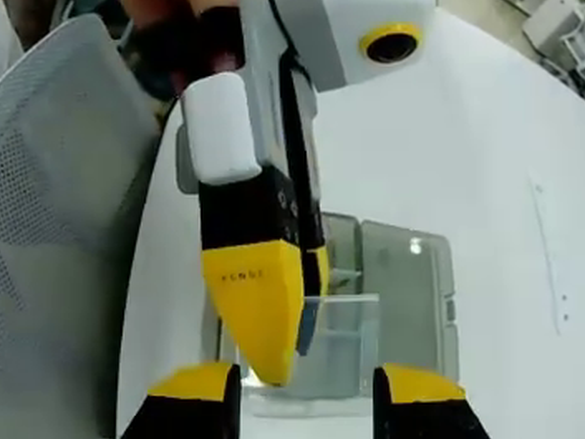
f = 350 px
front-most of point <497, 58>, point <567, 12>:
point <497, 58>
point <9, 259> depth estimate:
0.188 metres
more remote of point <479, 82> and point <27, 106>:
point <479, 82>
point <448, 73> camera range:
0.551 metres
